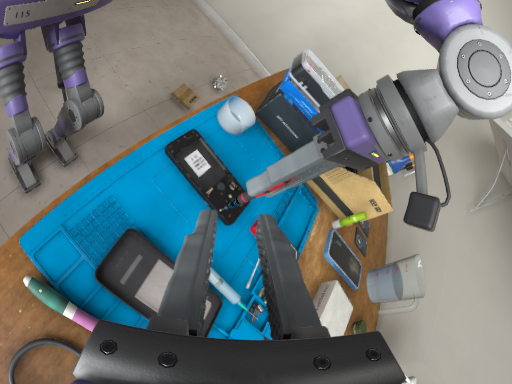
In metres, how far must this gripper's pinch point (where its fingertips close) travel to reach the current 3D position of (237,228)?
0.197

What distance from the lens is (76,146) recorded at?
2.852ft

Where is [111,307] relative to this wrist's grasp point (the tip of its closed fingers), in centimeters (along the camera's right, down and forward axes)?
(-13.4, 9.6, 3.7)

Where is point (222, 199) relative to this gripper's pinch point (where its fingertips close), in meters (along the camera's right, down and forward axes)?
(-0.035, -0.010, 0.183)

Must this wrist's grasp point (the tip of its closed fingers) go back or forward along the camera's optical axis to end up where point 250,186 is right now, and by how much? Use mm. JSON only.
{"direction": "forward", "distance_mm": 103}

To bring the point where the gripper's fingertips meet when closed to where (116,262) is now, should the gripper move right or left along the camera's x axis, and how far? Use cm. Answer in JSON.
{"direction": "left", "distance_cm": 13.3}

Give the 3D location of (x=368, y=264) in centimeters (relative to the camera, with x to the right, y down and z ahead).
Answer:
(32.1, 20.7, 63.8)

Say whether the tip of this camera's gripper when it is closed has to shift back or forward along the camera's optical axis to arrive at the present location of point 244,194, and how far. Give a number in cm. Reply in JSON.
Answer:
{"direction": "forward", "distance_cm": 13.0}

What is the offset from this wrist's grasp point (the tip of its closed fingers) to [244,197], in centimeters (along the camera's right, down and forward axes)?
(-0.1, -1.5, 13.0)

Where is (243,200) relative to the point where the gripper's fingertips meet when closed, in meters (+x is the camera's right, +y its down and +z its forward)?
(-0.002, -0.011, 0.133)

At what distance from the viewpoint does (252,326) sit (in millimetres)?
305

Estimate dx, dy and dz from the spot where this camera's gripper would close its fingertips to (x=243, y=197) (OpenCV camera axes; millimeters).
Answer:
(-2, -15, 131)

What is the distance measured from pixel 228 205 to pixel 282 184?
9.2 cm

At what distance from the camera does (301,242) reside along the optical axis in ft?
1.454

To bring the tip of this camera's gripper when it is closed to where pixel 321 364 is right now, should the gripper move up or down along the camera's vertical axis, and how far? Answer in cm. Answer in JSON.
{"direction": "down", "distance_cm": 2.1}

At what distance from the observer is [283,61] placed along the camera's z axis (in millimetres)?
2002

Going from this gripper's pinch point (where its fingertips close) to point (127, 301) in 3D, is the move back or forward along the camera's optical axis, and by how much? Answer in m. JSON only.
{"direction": "forward", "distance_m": 0.050}

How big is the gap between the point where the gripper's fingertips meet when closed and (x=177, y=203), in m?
0.165
